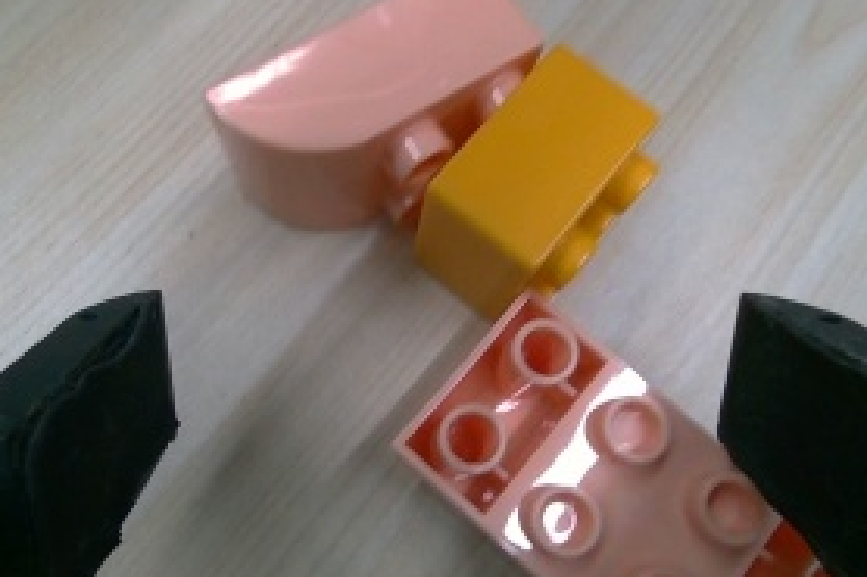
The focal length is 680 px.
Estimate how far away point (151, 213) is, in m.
0.126
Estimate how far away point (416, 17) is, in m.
0.102
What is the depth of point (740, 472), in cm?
9.5
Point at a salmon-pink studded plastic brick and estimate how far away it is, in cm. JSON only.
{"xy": [590, 478], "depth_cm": 9.6}
